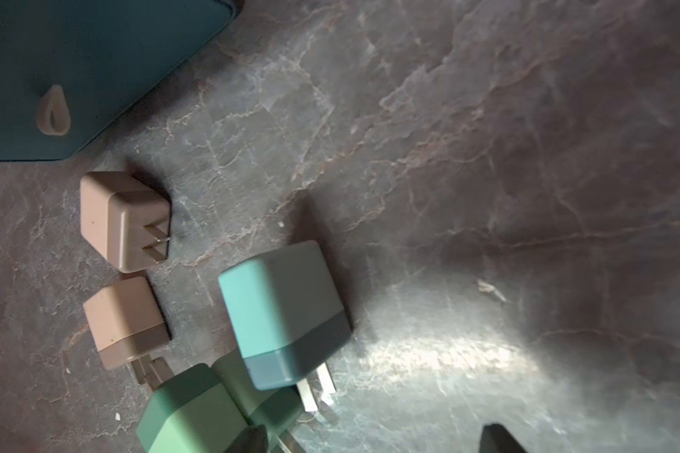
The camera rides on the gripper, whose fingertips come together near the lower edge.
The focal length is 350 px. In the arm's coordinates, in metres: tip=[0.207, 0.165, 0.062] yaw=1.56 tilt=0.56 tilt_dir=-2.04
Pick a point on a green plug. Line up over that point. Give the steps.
Green plug: pixel (188, 429)
Spot straight below the gripper: (435, 358)
Gap right in the image ≈ -0.088 m
Gap up in the image ≈ -0.030 m
Image right, in the arm's axes = (cos(yaw), sin(yaw)) = (cos(1.56), sin(1.56)) = (0.011, 1.000)
Image up, in the arm's axes = (-sin(yaw), cos(yaw)) = (-1.000, 0.011)
Move = gap right × image right + gap up × image up = -0.088 × (0.011, 1.000) + (-0.030) × (-1.000, 0.011) = (0.029, -0.088) m
New position = tip + move = (0.207, 0.165) + (0.029, -0.088) = (0.236, 0.077) m
Distance to move = √(0.029² + (-0.088)²) = 0.093 m
Lined up to begin with (within 0.02 m)? 0.093 ≥ 0.02, so no
